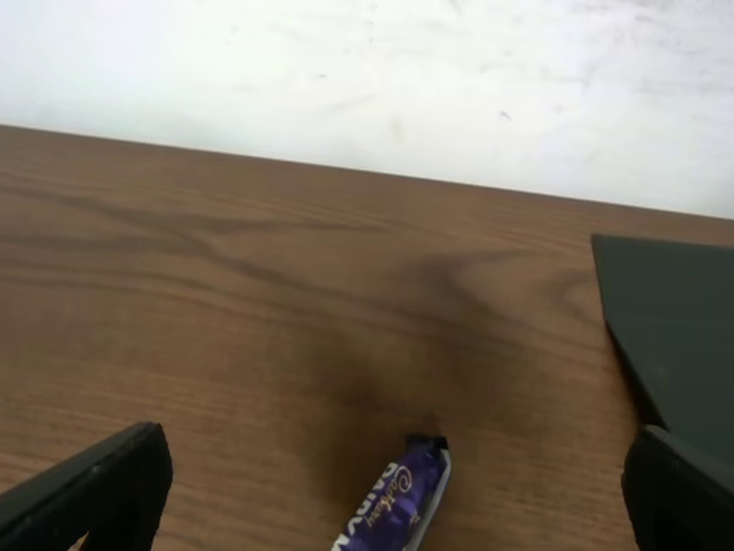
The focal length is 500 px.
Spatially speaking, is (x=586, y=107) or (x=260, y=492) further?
(x=586, y=107)

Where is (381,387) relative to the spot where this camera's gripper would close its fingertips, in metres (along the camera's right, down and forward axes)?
(0.005, 0.036, 0.215)

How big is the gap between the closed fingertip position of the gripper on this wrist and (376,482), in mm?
198

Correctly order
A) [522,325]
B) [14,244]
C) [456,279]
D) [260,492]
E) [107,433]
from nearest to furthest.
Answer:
[260,492], [107,433], [522,325], [456,279], [14,244]

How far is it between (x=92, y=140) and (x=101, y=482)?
0.462m

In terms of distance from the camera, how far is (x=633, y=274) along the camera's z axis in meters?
0.357

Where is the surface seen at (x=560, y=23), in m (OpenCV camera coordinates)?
(0.137, -0.178, 0.342)

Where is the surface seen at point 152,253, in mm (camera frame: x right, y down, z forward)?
(-159, -17, 377)

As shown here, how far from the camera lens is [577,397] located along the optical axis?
0.303 meters

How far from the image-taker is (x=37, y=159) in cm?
44.4

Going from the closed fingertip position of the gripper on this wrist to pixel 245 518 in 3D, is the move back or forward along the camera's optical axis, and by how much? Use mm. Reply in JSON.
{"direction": "forward", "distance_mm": 172}

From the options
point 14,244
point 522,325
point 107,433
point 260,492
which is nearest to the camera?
point 260,492

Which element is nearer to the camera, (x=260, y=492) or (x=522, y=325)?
(x=260, y=492)

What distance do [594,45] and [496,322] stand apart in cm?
21.2

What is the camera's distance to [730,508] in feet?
0.207

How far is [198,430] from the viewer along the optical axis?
296mm

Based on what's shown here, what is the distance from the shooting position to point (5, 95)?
48.8 cm

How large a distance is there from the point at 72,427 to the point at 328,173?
0.261 m

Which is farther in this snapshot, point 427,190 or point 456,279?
point 427,190

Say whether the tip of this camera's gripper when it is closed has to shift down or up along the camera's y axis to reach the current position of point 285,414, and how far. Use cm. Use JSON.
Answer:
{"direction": "down", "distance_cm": 4.9}

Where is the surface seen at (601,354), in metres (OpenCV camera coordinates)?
(0.156, 0.052, 0.321)

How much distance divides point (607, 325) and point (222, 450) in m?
0.261

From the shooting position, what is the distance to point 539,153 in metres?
0.419

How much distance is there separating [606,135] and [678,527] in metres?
0.383

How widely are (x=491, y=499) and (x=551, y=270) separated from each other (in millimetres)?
173

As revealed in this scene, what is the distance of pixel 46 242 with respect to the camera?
0.386 m

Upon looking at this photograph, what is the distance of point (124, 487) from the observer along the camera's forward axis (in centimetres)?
8.3
